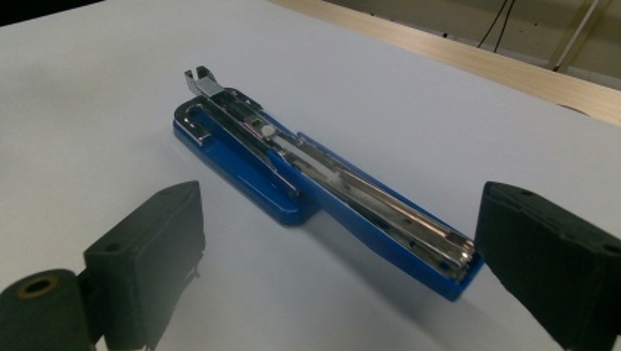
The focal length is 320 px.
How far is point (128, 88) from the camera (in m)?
0.28
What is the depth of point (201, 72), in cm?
22.3
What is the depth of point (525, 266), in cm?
7.5
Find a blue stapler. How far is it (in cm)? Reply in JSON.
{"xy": [293, 177], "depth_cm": 16.8}
